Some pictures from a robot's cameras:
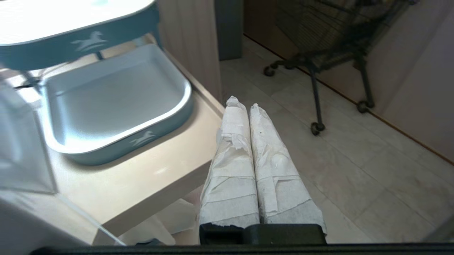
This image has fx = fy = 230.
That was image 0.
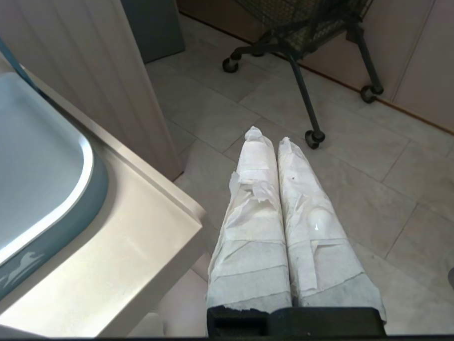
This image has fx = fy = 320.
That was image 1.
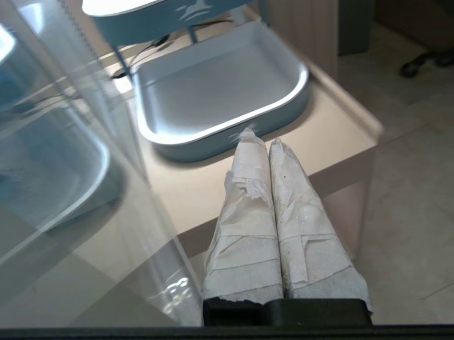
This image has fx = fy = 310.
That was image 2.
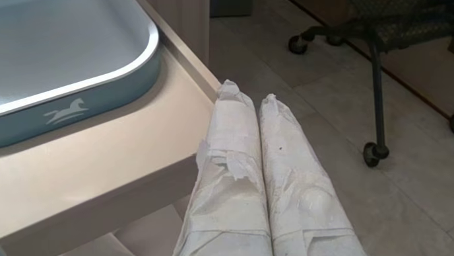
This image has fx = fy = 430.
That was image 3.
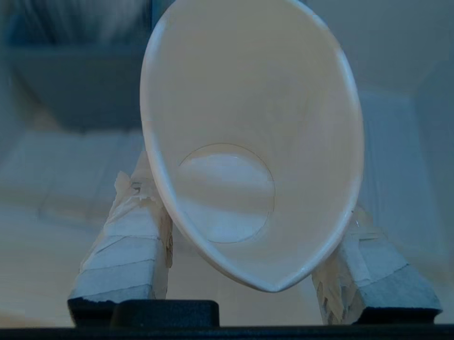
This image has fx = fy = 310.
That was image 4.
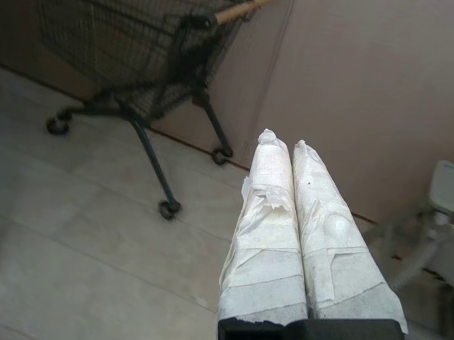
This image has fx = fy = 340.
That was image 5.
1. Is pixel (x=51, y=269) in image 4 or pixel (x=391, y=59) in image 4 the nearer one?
pixel (x=51, y=269) in image 4
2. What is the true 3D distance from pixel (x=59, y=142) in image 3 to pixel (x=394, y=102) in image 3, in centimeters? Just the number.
178
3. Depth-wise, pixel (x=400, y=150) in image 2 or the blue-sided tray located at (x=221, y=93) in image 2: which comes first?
blue-sided tray located at (x=221, y=93) in image 2
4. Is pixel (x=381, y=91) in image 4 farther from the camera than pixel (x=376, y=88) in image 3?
No
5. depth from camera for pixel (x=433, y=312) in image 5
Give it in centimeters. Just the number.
154
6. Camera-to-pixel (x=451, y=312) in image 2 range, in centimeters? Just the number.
109
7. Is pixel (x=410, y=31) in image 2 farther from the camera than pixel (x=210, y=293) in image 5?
Yes
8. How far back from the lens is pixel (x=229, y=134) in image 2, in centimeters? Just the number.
56
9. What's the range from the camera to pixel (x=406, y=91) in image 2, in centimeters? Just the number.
182
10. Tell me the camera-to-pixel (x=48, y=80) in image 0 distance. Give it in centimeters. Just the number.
63
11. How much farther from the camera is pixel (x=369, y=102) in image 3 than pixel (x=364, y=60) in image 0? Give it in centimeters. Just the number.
43
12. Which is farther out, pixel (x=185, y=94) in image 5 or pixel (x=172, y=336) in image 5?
pixel (x=185, y=94) in image 5
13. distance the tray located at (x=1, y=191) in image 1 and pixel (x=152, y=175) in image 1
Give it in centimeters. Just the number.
24
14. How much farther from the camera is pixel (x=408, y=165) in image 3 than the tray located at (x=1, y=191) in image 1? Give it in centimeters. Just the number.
125
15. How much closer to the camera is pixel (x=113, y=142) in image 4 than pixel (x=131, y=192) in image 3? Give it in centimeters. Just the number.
32
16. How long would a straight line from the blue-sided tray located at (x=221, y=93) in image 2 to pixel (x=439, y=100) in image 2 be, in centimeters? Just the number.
162
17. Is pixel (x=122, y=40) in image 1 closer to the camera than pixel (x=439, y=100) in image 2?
Yes
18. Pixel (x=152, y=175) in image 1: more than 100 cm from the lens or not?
No
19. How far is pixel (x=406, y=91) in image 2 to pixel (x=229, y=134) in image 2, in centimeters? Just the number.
172
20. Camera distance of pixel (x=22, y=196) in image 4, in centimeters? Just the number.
20
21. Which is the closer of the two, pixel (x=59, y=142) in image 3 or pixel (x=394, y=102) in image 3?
pixel (x=59, y=142) in image 3
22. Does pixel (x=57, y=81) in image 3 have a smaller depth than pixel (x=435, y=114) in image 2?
Yes
